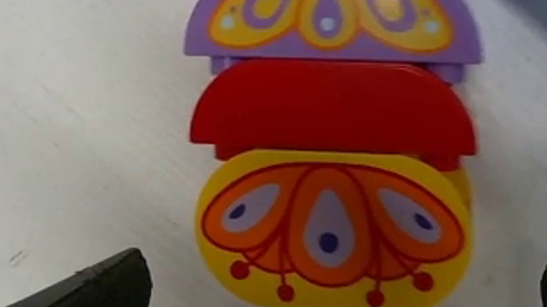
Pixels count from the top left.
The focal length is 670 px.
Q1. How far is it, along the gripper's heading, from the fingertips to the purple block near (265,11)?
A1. 0.034 metres

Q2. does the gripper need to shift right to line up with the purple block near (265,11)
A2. No

